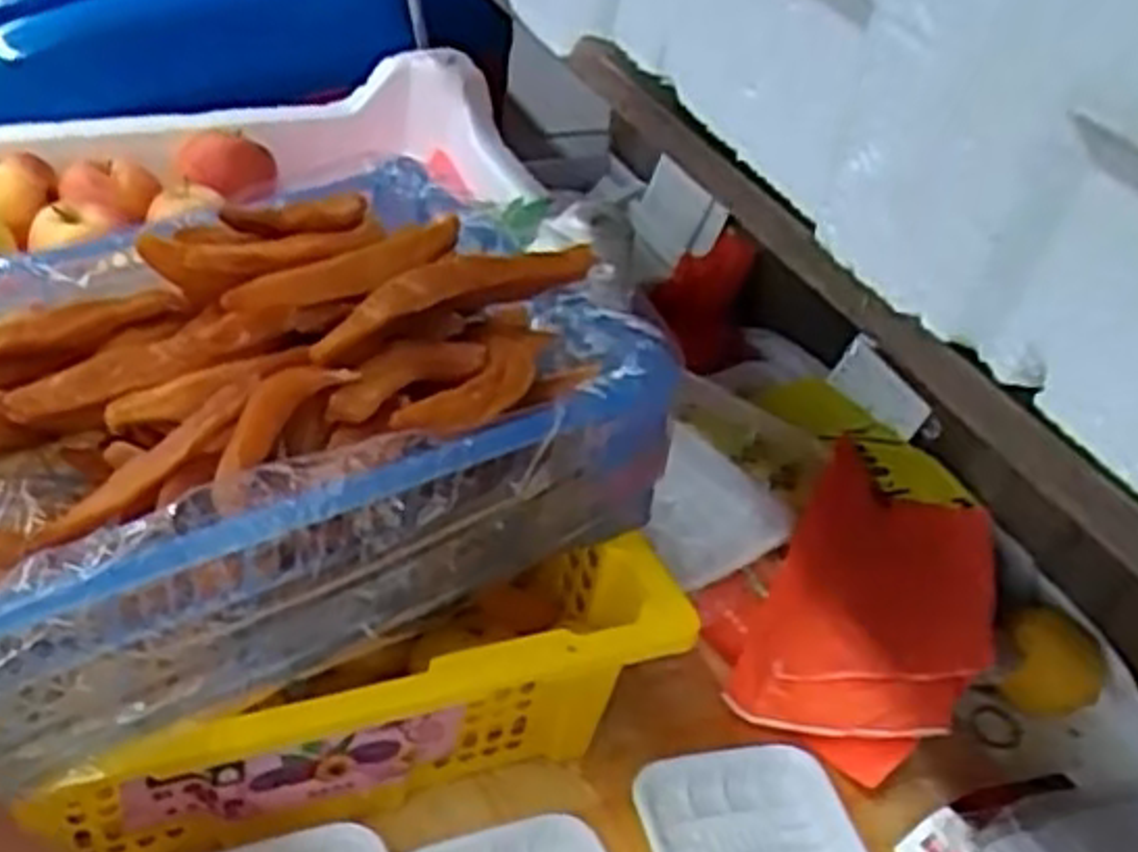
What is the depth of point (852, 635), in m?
0.669
